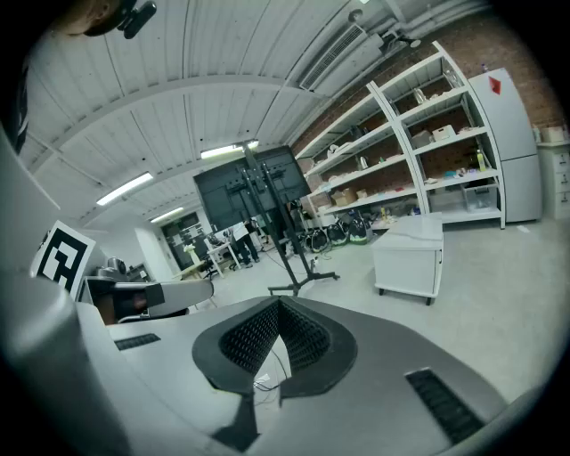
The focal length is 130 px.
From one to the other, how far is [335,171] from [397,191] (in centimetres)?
149.5

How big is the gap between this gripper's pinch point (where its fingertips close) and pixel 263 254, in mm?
3791

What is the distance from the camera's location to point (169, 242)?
4.25 m

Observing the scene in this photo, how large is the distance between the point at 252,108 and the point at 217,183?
5.716 feet

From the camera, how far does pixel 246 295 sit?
1896 millimetres

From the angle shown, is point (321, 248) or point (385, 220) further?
point (321, 248)

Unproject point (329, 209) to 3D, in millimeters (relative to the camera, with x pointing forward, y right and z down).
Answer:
(2496, 897, -384)

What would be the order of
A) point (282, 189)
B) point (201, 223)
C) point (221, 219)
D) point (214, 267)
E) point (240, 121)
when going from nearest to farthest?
point (221, 219) < point (282, 189) < point (240, 121) < point (214, 267) < point (201, 223)

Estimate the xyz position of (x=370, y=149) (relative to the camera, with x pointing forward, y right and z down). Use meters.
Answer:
(1.878, 1.490, -1.385)

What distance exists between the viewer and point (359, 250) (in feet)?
5.84

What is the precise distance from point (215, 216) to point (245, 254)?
2082 millimetres

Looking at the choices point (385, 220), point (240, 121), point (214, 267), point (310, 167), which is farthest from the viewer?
point (214, 267)

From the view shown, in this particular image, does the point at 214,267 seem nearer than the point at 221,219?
No

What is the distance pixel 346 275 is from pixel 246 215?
50.62 inches

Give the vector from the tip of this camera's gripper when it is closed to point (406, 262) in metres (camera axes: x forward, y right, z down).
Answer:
(0.601, 0.837, 0.166)

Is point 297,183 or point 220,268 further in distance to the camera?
point 220,268

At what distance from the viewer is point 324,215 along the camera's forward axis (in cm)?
346.2

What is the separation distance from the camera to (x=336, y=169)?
263.5 cm

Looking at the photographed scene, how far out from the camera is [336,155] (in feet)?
6.11

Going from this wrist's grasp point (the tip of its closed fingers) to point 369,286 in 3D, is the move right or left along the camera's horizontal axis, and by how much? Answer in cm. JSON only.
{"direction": "right", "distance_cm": 81.8}

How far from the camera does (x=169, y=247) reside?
4.24 meters

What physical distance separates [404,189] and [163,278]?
6.40 meters

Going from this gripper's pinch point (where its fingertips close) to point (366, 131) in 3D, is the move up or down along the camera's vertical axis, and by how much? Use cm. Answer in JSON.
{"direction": "up", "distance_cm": 137.4}

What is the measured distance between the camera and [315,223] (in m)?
3.93

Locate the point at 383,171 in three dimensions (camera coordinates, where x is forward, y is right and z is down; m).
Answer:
(1.874, 1.697, -0.990)

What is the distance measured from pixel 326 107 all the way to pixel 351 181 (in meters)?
1.57

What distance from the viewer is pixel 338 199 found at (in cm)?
217.5
